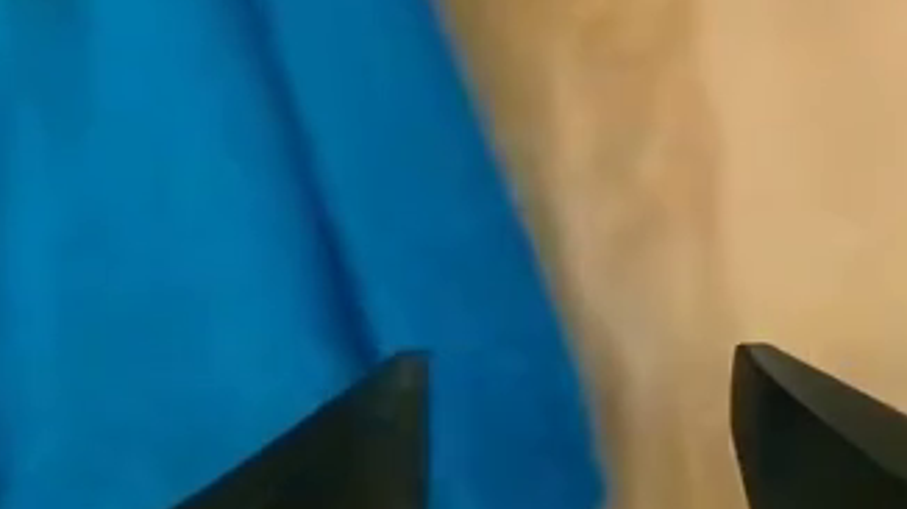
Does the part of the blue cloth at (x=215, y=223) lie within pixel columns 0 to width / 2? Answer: yes
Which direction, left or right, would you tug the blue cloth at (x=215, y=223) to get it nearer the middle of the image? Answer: right
